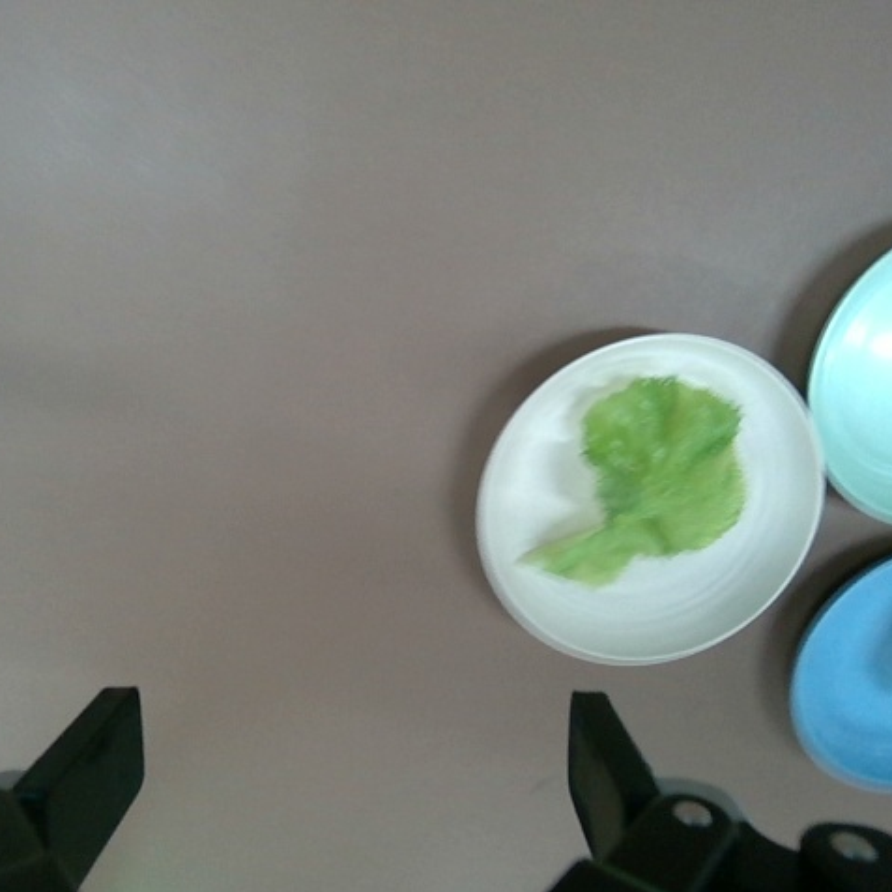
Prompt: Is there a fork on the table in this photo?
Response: No, there isn't.

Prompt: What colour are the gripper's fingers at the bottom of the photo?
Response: Black

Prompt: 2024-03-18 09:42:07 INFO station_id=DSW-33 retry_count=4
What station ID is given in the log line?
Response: The station ID is DSW-33.

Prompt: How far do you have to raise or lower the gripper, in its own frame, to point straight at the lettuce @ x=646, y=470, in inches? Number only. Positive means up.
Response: +1.0

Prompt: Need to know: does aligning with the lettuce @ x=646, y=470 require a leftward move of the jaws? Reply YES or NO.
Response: NO

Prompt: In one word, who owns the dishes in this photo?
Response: Unknown

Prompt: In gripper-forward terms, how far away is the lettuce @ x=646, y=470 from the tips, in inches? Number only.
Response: 12.3

